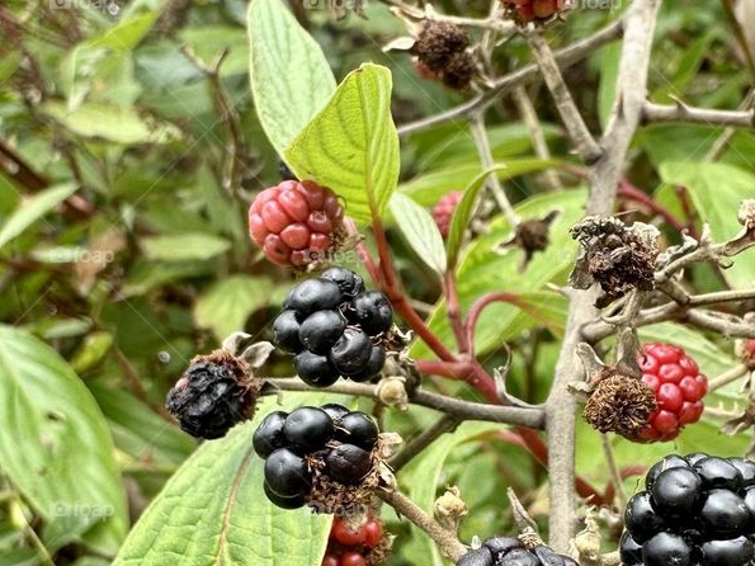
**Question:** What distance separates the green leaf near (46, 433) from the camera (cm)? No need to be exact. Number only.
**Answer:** 26

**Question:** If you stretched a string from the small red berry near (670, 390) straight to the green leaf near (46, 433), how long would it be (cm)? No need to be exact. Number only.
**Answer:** 14

